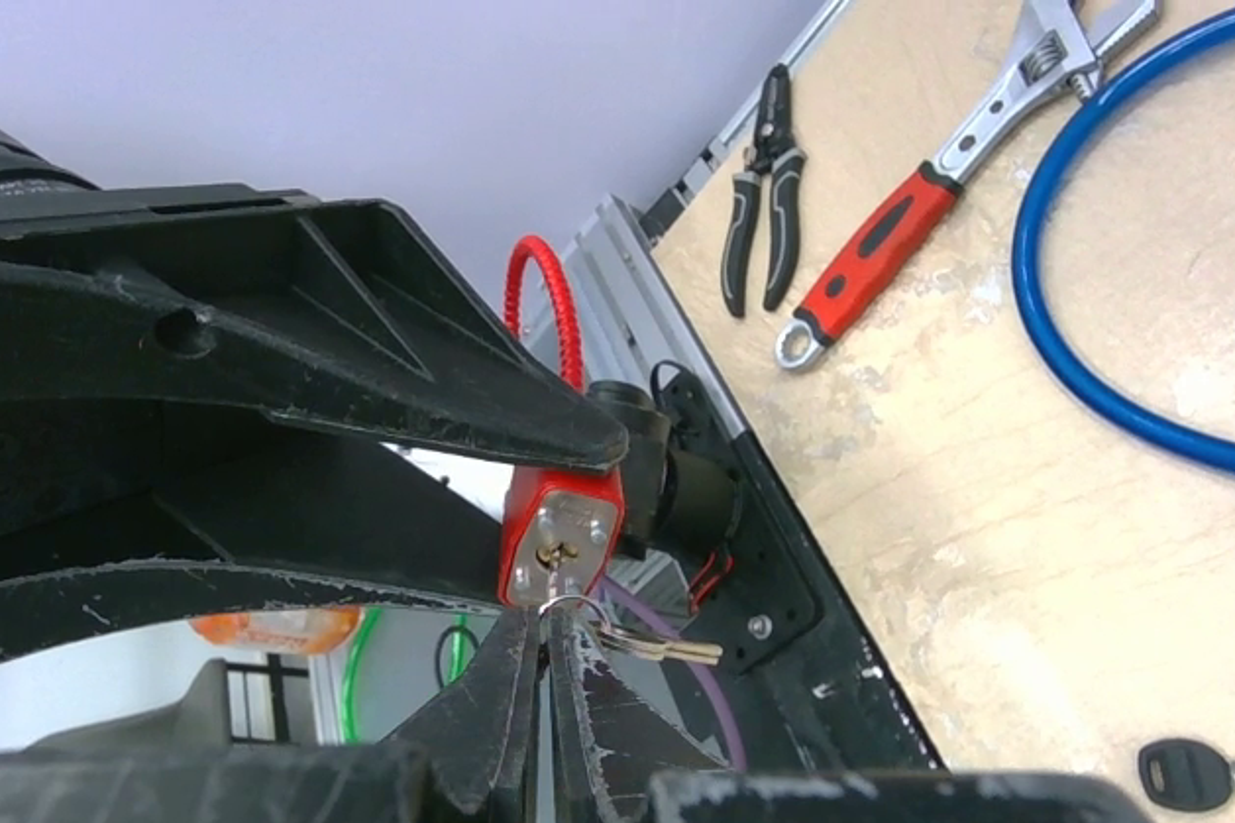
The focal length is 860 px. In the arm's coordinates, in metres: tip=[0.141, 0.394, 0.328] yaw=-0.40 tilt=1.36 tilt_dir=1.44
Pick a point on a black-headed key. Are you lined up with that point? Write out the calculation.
Black-headed key: pixel (1192, 780)
Spot straight below the gripper: (1174, 750)
Error right in the image ≈ 0.002 m
Error up in the image ≈ -0.011 m
Image right, in the arm's axes = (cos(yaw), sin(yaw)) = (cos(-0.40), sin(-0.40)) = (0.921, -0.389)
Image up, in the arm's axes = (-sin(yaw), cos(yaw)) = (0.389, 0.921)
Move = error right × image right + error up × image up = 0.002 × (0.921, -0.389) + (-0.011) × (0.389, 0.921) = (-0.002, -0.011) m
Target = tip + move = (0.141, 0.394) + (-0.002, -0.011) = (0.139, 0.383) m
Length of the move = √((-0.002)² + (-0.011)²) = 0.011 m
Lined up (within 0.02 m)? 0.011 < 0.02, so yes
